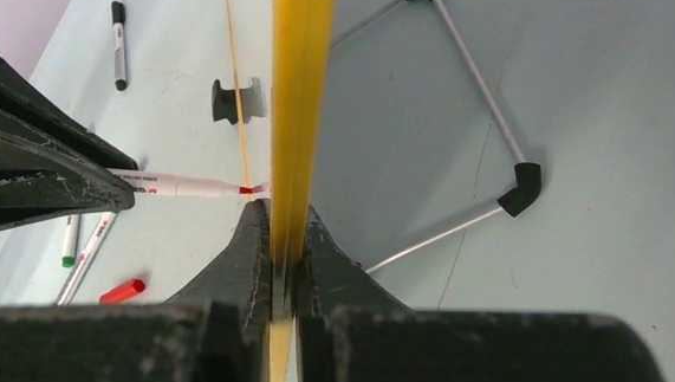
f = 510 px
Of point column 23, row 270 and point column 70, row 82, the one in front from the camera's view is point column 23, row 270.
From where the picture was taken, point column 609, row 135 is about 8.8 inches away.
The depth of point column 475, row 289 is 9.3 inches.
From the look of it, point column 20, row 15 is 26.4 inches from the camera.
Measured in 3D, the distance from point column 458, row 151 to point column 70, row 82 is 19.7 inches.
The distance from the camera to point column 419, row 41 is 11.6 inches.
The z-distance from the camera to point column 458, row 151 is 10.2 inches.
